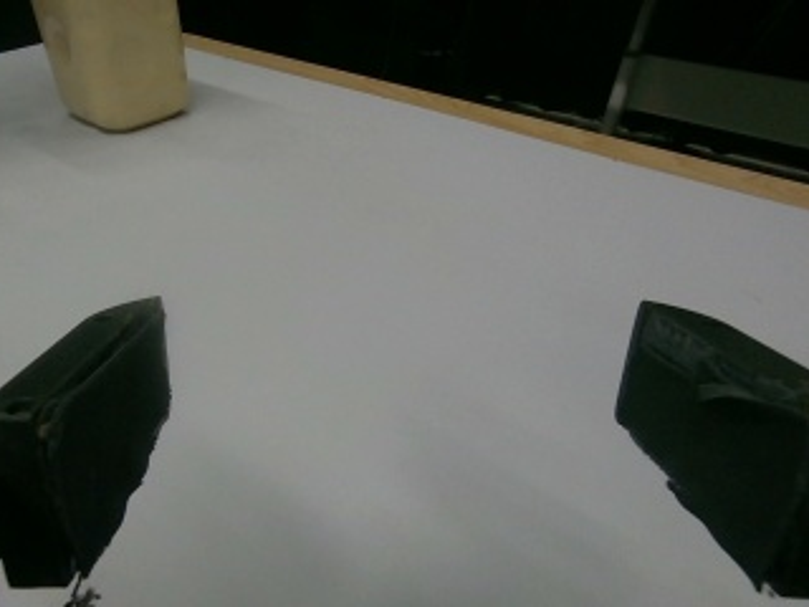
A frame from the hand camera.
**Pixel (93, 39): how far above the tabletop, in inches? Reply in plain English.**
Measured up from the tabletop, pixel (93, 39) is at 2.7 in.

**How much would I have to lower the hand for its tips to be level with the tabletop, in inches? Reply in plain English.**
To bring its tips level with the tabletop, the hand must descend 3.7 in.

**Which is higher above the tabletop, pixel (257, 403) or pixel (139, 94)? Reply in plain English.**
The one that's higher is pixel (139, 94).

